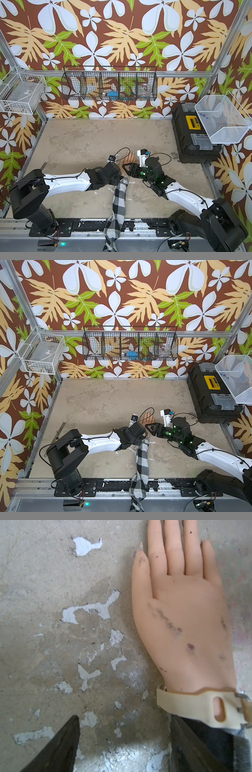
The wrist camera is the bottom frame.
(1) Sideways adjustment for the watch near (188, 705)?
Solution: right 4.2 centimetres
